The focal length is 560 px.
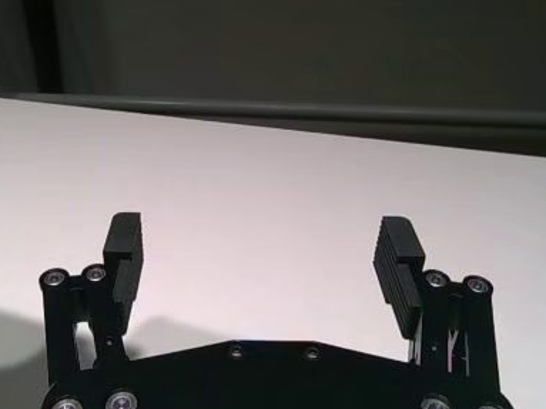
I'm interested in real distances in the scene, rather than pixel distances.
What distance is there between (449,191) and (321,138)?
0.354ft

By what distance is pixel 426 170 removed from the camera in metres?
0.42

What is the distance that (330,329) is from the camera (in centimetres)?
29.2

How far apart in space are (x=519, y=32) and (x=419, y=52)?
0.496 ft

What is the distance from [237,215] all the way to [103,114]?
0.615ft

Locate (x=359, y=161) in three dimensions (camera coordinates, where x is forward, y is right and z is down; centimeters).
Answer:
(42.6, 6.4, -3.2)

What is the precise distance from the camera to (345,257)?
0.34 meters

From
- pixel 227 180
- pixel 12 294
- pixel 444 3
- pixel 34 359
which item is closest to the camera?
pixel 34 359

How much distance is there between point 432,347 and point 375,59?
842 mm

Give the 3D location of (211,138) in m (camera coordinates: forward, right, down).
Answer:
(0.447, -0.049, -0.053)

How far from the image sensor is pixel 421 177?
0.41m

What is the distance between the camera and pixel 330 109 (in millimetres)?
783

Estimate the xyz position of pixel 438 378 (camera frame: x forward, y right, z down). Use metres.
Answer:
(0.119, 0.033, 0.035)

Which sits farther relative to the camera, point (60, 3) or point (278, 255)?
point (60, 3)

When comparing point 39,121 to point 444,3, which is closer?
point 39,121

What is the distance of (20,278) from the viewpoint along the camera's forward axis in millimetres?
308

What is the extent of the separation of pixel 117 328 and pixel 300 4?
2.678 ft

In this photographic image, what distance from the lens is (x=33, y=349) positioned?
0.884ft

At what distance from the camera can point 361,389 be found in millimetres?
114

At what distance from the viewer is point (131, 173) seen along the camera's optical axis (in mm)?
401

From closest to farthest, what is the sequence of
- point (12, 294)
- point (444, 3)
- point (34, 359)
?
1. point (34, 359)
2. point (12, 294)
3. point (444, 3)

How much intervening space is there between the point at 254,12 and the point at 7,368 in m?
0.73

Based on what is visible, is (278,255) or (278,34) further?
(278,34)
